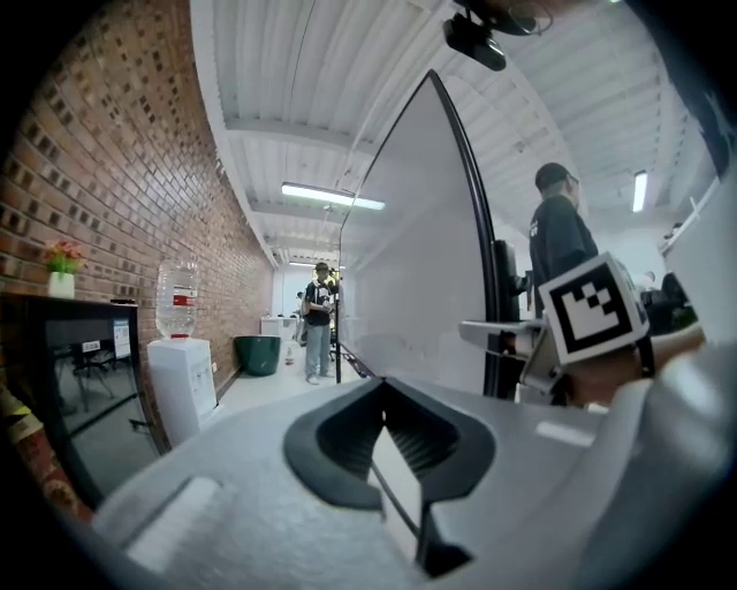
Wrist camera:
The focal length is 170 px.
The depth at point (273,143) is 1.26 m.
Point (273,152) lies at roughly 1.37 m from the camera.
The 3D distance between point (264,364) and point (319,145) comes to 2.47 m.
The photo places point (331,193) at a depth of 1.68 m.
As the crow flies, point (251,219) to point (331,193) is 1.34 m.
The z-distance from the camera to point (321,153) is 1.51 m.
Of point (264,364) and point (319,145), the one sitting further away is point (264,364).
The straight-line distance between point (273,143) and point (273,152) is 0.13 m.
